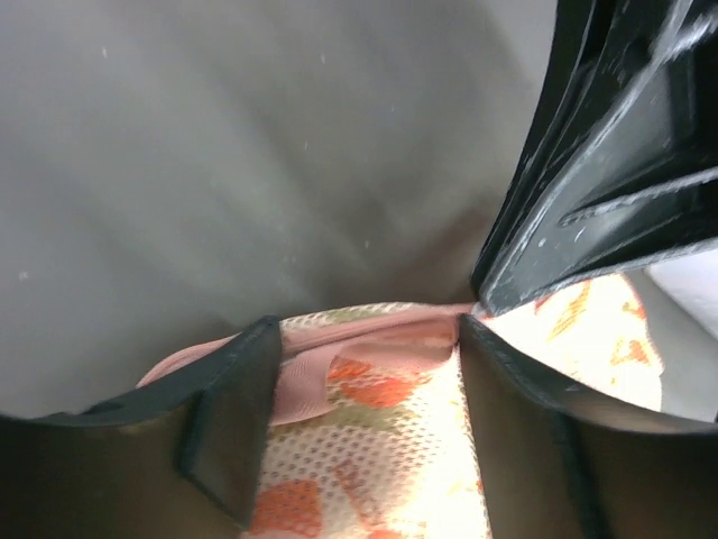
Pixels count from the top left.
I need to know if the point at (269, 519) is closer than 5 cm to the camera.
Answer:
no
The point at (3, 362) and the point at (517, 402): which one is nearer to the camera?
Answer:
the point at (517, 402)
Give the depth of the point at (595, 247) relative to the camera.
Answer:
13.8 cm
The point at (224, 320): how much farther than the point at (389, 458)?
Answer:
4.0 cm
